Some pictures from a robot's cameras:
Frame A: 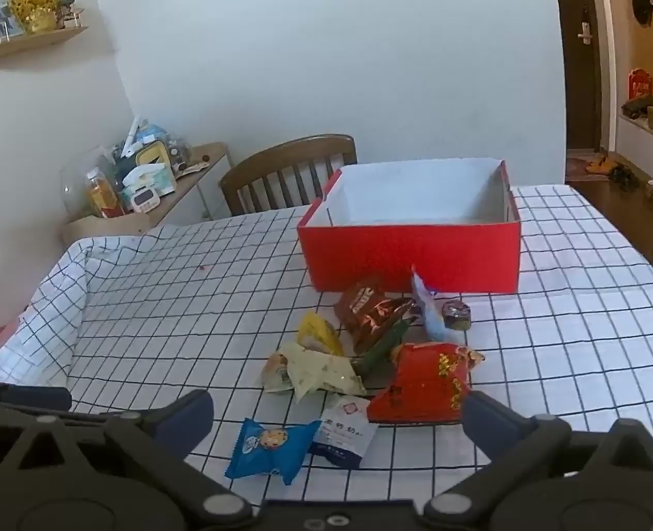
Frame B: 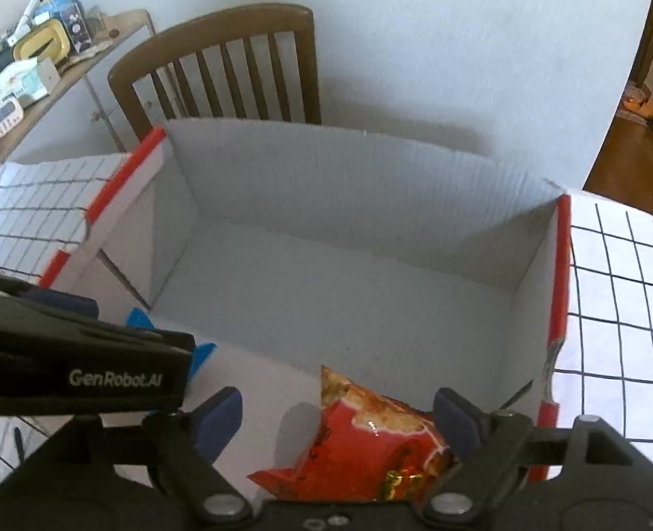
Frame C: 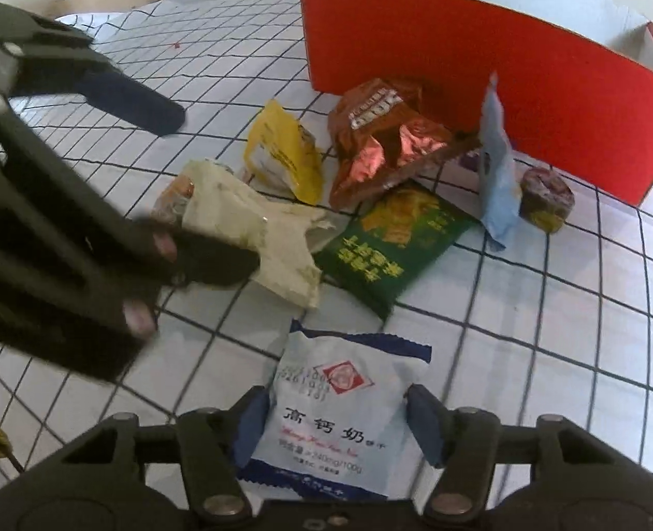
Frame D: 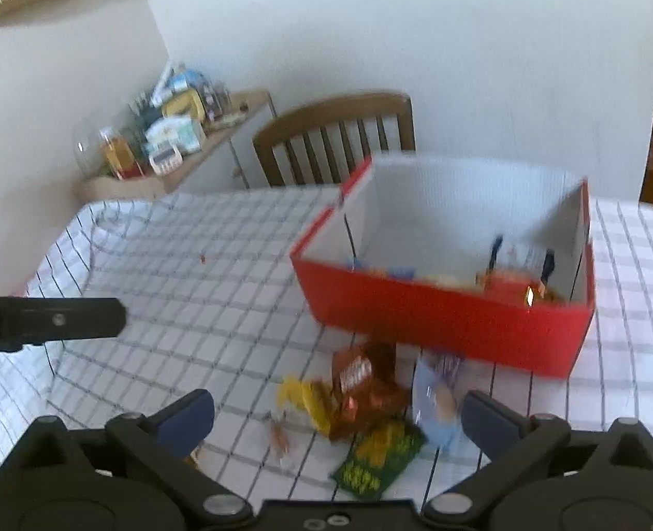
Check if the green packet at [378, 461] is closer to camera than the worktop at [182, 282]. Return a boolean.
True
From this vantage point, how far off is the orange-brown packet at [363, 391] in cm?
Looks like 31.0 cm.
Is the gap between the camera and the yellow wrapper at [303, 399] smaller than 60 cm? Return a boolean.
True
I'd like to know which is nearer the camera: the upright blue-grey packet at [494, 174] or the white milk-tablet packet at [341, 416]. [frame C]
The white milk-tablet packet, I think.
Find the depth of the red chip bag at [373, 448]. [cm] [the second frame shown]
Around 16.1 cm.
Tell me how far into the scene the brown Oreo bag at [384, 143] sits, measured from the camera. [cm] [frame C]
About 20.0 cm.
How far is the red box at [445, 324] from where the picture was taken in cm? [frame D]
Somewhere near 32.8 cm.
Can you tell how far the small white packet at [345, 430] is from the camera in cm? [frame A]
33.8 cm, roughly.
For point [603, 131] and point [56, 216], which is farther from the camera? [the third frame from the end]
It would be point [603, 131].
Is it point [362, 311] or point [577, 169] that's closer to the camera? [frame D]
That's point [362, 311].
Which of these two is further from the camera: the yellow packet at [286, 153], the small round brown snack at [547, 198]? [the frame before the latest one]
That would be the yellow packet.
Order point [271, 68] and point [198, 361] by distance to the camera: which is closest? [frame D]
That's point [198, 361].
